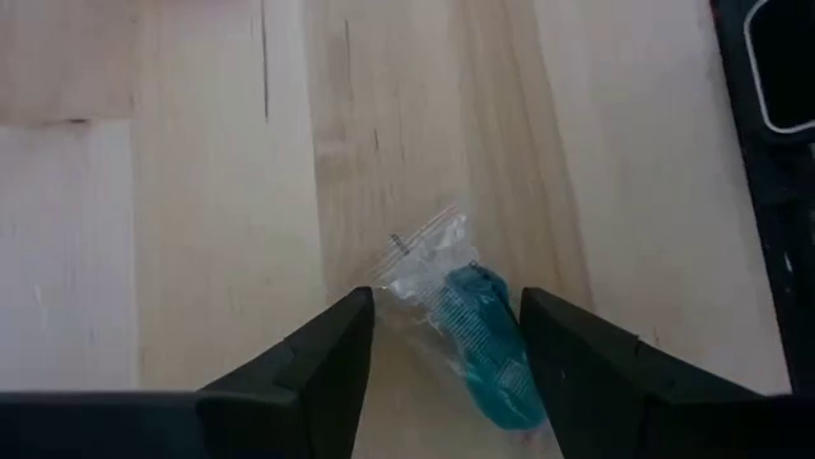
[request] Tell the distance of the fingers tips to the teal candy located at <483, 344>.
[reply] 0.5 inches.
